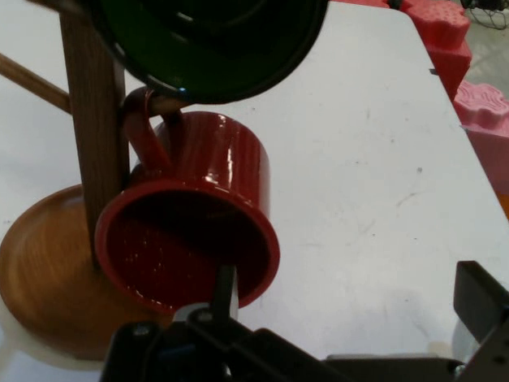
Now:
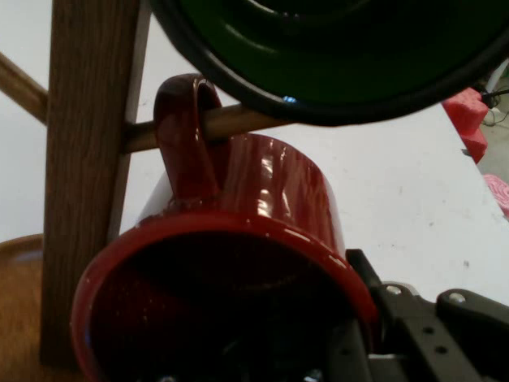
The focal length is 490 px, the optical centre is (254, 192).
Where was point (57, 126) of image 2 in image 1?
[78, 117]
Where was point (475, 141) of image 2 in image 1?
[459, 55]
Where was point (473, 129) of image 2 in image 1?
[458, 43]
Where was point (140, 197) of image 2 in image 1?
hidden
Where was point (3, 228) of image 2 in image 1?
[52, 183]
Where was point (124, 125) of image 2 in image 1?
[118, 109]
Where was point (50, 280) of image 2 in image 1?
[91, 212]
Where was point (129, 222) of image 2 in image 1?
hidden
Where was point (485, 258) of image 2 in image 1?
[436, 164]
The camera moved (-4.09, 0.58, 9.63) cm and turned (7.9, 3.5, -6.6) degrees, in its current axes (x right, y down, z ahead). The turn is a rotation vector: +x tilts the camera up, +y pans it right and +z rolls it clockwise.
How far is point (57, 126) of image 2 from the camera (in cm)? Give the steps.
Match in image 1: (78, 117)
Lens distortion: small
With the camera's turn undone = (78, 117) rotated by (-7.9, -3.5, 6.6) degrees = (52, 162)
Shift in y = 162 - 126 = 36 px
Pixels from centre = 162 - 192 = -30 px
Depth = (focal length * move down - pixels from centre * move ahead) / shift = (490 * 0.58 - (-30) * 9.63) / 36 = (284.2 - (-288.9)) / 36 = 573.1 / 36 = 15.9 cm
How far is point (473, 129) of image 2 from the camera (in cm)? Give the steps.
Match in image 1: (458, 43)
Lens distortion: small
With the camera's turn undone = (458, 43) rotated by (-7.9, -3.5, 6.6) degrees = (430, 138)
Shift in x = 430 - 473 = -43 px
Pixels from centre = 430 - 254 = 176 px
Depth = (focal length * move right - pixels from centre * move ahead) / shift = (490 * (-4.09) - 176 * 9.63) / (-43) = (-2004.1 - 1694.88) / (-43) = -3698.98 / (-43) = 86.0 cm
